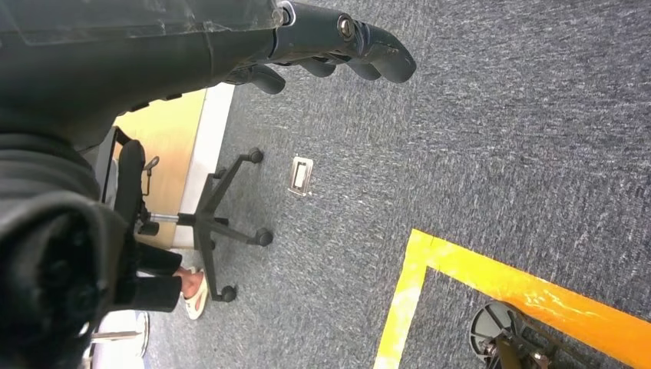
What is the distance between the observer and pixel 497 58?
45.4cm

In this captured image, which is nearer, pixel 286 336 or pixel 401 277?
pixel 401 277

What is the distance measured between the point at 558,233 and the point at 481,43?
0.913 ft

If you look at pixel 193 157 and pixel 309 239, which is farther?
pixel 193 157

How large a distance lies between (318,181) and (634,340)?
0.526 meters

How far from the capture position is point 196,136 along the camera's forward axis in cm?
100.8

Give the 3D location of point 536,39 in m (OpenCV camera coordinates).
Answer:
(0.269, -0.188, 0.420)

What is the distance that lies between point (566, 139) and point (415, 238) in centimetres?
24.0

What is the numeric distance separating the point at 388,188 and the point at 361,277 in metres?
0.168

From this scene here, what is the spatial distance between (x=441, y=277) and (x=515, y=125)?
0.760ft

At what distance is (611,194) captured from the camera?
351 mm

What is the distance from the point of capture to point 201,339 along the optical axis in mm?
1068

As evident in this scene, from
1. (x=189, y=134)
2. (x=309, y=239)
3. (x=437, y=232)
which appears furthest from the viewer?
(x=189, y=134)

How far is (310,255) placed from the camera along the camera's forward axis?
0.707 meters

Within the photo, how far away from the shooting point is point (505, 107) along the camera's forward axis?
44.0cm

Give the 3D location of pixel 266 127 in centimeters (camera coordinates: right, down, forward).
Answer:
(-15.9, -16.0, 89.1)

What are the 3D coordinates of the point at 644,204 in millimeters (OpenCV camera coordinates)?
(321, 18, 331)

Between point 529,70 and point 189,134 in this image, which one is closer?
point 529,70

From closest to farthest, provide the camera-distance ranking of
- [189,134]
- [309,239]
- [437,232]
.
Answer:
[437,232]
[309,239]
[189,134]

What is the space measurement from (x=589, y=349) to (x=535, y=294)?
6.9cm

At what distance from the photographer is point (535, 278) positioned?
0.396 meters

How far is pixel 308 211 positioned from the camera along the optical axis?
727 millimetres

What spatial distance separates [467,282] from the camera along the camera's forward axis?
0.456m
